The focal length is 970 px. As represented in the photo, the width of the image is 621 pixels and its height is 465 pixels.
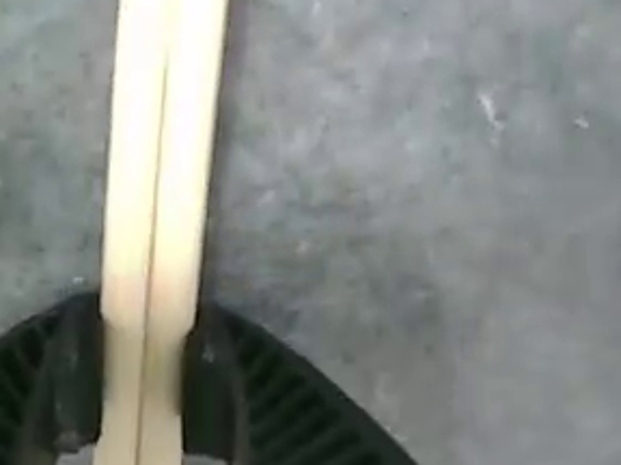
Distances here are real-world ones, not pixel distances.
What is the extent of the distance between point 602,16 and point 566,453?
5.3 centimetres

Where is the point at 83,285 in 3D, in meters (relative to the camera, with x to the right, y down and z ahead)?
(-0.025, 0.006, 0.104)

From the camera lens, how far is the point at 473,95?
0.100 meters

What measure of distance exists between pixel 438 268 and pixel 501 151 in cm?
1.5

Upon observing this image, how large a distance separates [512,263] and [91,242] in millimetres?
46

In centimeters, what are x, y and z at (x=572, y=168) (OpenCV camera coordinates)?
(2.7, -0.7, 10.5)

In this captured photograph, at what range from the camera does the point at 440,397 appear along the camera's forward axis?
117mm

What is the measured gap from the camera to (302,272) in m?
0.107

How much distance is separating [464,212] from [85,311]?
0.043 m

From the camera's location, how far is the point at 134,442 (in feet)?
0.379

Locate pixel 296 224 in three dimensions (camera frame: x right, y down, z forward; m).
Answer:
(-0.002, -0.001, 0.105)

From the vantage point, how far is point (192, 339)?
0.359 feet

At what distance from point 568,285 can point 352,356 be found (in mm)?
25

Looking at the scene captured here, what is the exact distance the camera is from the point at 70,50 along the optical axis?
94mm

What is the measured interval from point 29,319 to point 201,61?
0.035 m

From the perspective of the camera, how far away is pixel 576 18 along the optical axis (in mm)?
98

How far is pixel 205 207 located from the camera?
10.4 cm

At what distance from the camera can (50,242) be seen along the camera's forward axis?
0.103 metres
